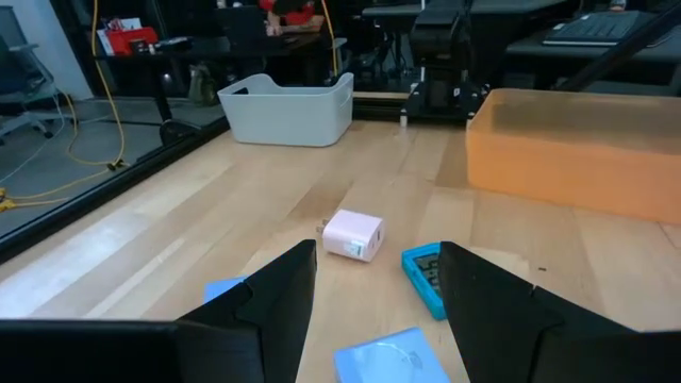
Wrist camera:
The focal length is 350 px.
Operator: Quick one: the spot at <276, 266> or the spot at <95, 194>, which is farther out from the camera?
Robot: the spot at <95, 194>
Operator: Depth comparison between the spot at <43, 243> and the spot at <142, 326>: which is farther?
Robot: the spot at <43, 243>
Operator: How far is the spot at <77, 29> from where the picture was taken (mm)?
Robot: about 3626 millimeters
Operator: Depth of the spot at <197, 226> from the viewer (mm)?
Robot: about 370 millimeters
Operator: How far off is the spot at <95, 194> from the spot at <197, 226> (mm)?
Robot: about 160 millimeters
Operator: Quick one: depth of the spot at <516, 340> (mm)?
Robot: about 64 millimeters
